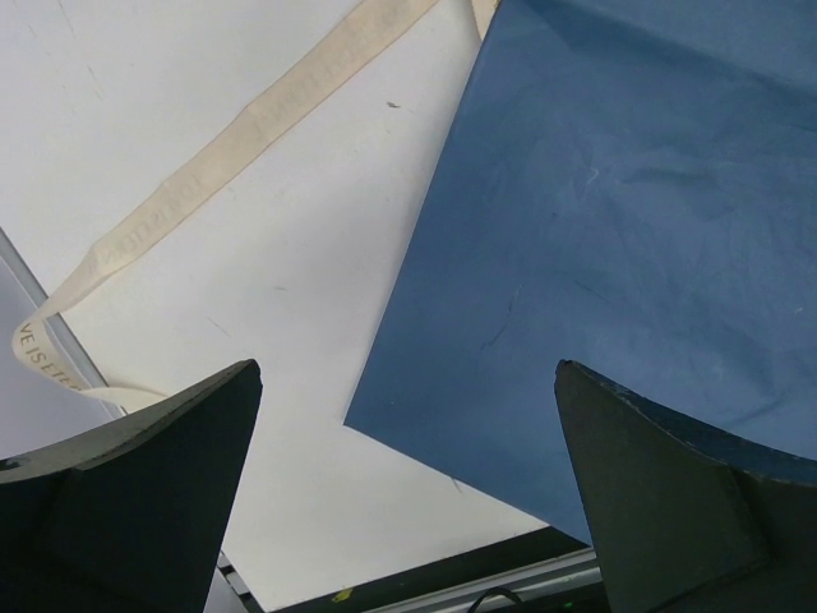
**I need the distance from the fingertips to the cream ribbon at 375,24. Use centimeters. Leave out the unit.**
19.7

